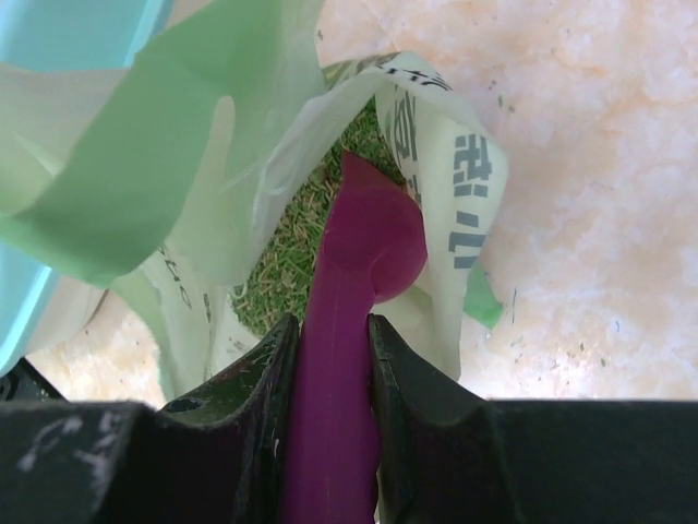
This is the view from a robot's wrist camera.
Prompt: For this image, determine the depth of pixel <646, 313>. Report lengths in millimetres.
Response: 277 mm.

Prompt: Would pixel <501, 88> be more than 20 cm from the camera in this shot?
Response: Yes.

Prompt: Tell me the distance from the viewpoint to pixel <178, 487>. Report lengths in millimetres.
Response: 42 mm.

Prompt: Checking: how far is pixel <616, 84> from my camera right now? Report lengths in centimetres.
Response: 28.3 cm.

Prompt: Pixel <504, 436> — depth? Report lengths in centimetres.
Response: 3.6 cm.

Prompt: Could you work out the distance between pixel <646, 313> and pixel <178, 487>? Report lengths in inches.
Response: 12.5 in.

